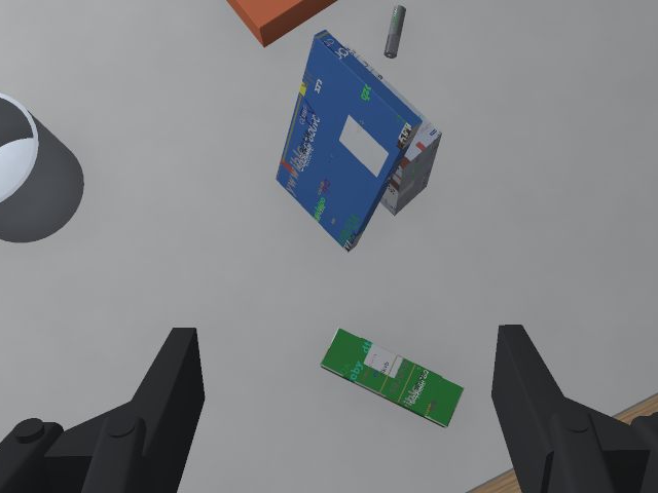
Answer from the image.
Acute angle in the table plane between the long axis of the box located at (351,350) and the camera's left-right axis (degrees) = 26
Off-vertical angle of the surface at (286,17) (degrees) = 1
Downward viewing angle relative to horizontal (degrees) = 75
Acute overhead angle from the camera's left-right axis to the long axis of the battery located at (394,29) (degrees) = 78
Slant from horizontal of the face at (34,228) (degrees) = 90
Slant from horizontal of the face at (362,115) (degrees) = 69
